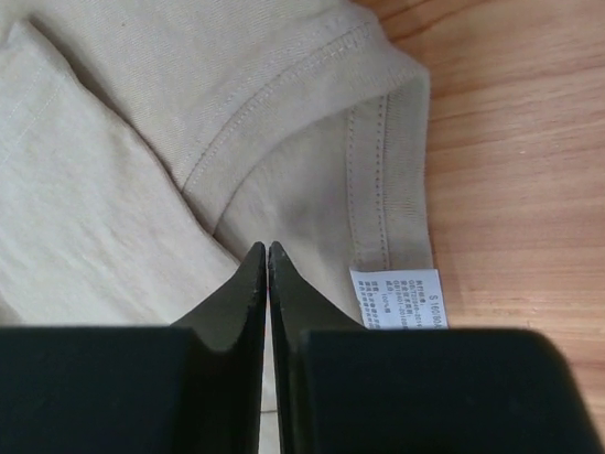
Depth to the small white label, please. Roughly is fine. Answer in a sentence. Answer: From where the picture was taken, the small white label is about 15 centimeters away.
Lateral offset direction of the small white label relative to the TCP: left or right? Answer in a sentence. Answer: To center on the small white label, the arm must translate right.
